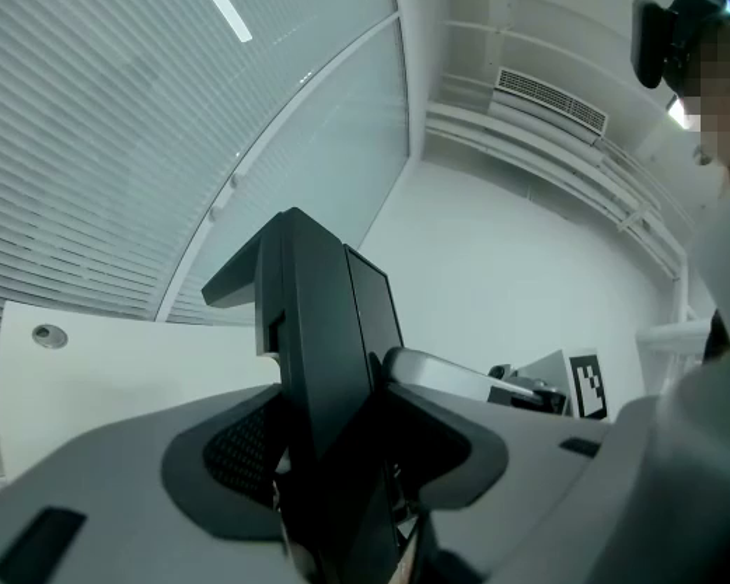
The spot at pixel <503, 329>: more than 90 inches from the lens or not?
no

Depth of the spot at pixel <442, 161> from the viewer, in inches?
That's 68.6 inches.

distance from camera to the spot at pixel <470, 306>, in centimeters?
The camera is 137.1 centimeters from the spot at pixel <470, 306>.

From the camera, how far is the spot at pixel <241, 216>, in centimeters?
52.3 centimeters or so.

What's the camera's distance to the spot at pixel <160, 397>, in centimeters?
I'd say 29.1 centimeters.

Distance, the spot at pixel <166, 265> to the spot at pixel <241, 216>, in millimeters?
Roughly 248 millimeters.

